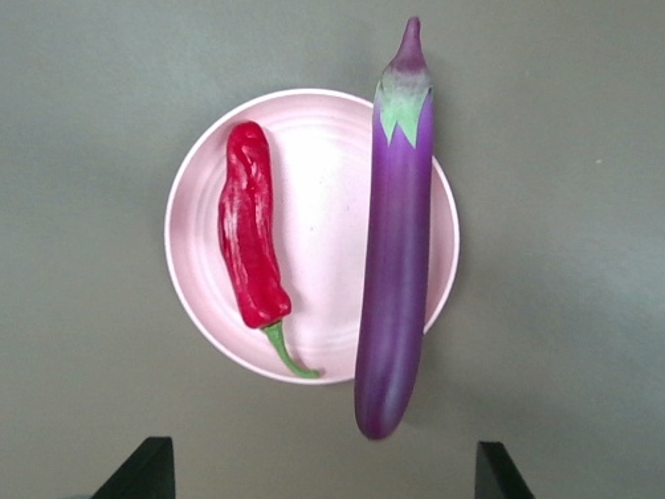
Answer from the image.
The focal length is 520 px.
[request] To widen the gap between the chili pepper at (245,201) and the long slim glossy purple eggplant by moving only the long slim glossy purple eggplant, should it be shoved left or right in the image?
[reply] right
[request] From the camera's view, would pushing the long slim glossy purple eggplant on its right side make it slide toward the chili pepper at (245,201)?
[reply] yes
